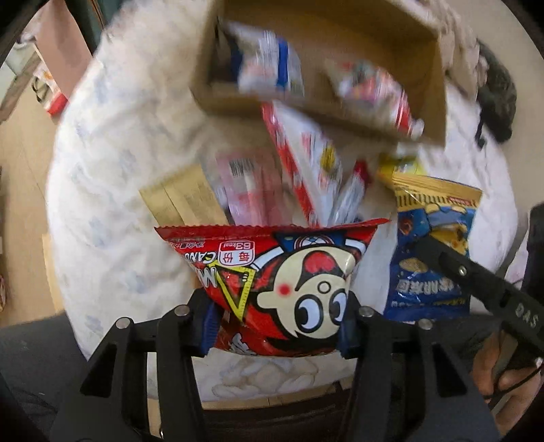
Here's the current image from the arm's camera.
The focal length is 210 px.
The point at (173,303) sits 164 mm from the camera.
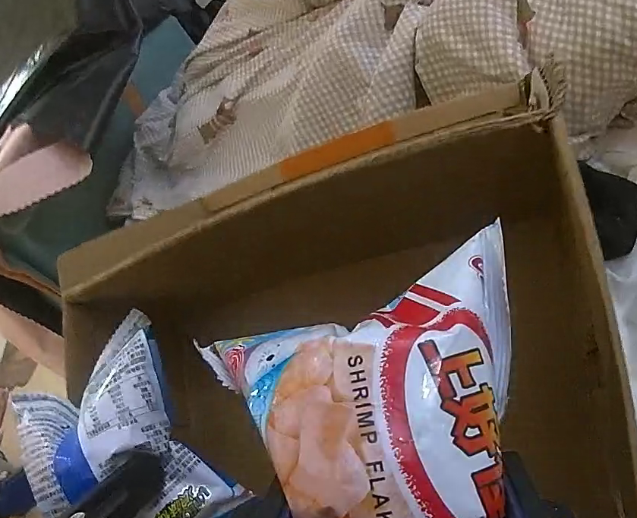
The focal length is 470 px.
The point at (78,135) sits 528 mm from the camera.
